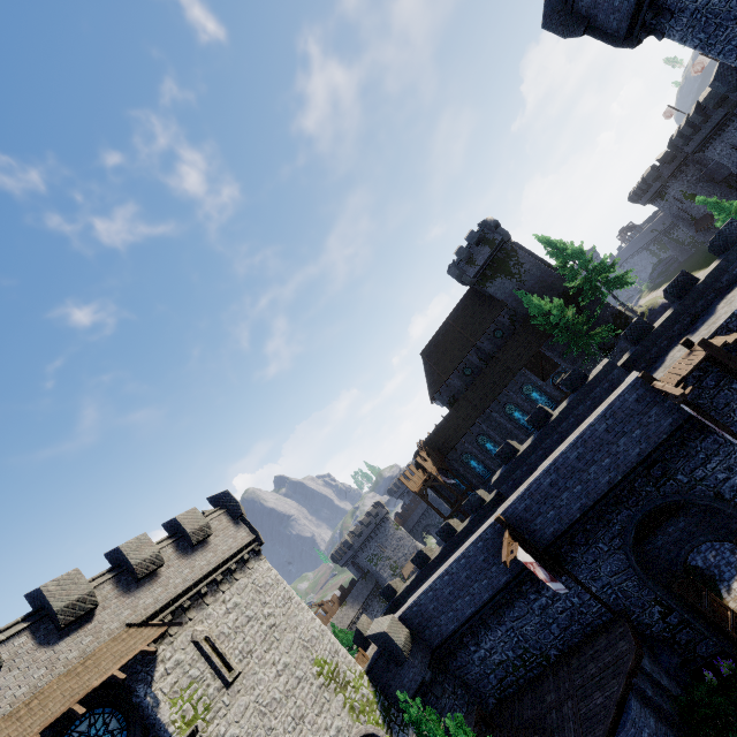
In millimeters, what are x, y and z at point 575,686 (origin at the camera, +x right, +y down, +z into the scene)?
(9615, 14811, 17141)

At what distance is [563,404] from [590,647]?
40.1 ft

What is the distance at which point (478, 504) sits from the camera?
24.2 meters

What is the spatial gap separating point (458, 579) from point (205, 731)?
13.3 metres

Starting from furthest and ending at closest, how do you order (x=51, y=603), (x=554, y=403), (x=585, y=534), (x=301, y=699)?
(x=554, y=403)
(x=585, y=534)
(x=301, y=699)
(x=51, y=603)

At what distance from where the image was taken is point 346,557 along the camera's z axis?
70.8 m

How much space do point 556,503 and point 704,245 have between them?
84.5 metres

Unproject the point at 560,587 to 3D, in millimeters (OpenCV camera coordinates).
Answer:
(8650, 9897, 16625)

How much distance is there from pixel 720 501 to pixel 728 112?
45587 millimetres

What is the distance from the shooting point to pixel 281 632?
61.9 ft

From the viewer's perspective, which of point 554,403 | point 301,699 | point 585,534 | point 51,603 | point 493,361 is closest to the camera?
point 51,603

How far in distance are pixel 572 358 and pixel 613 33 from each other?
101ft

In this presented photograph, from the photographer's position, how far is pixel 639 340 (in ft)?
66.2

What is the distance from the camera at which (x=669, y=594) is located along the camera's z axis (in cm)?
1733

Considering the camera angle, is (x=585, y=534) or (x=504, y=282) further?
(x=504, y=282)

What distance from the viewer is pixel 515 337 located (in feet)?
142

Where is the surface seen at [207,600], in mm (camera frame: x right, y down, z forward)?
(-7847, 11334, 18000)

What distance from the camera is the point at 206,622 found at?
56.7 ft

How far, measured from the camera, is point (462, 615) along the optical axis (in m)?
20.8

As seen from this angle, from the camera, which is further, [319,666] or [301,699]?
[319,666]

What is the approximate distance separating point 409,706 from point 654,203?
266ft

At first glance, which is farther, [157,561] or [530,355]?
[530,355]

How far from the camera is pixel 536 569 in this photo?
1670 centimetres
